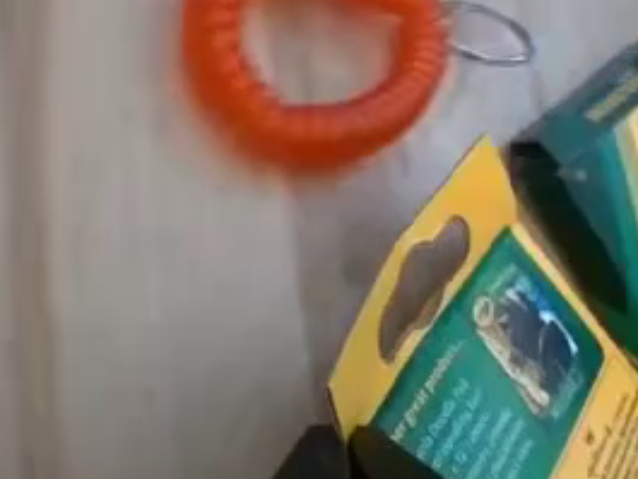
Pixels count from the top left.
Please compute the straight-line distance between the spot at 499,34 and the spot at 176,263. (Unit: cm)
My estimate is 10.1 cm.
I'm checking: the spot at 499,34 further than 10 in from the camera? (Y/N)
N
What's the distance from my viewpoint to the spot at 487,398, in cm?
Approximately 12.7 cm.
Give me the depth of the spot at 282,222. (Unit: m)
Around 0.134 m.
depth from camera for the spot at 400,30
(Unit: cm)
Roughly 15.9 cm.
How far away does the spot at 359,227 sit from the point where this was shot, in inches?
That's 5.6 in.
